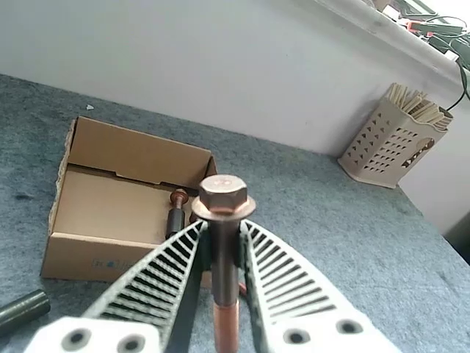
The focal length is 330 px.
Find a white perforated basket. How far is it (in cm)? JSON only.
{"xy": [392, 141], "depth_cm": 62.8}
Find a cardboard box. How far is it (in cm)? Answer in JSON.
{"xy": [120, 174], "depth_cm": 36.4}
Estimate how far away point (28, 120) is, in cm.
37.3
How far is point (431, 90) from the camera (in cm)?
67.2
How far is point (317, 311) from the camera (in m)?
0.083
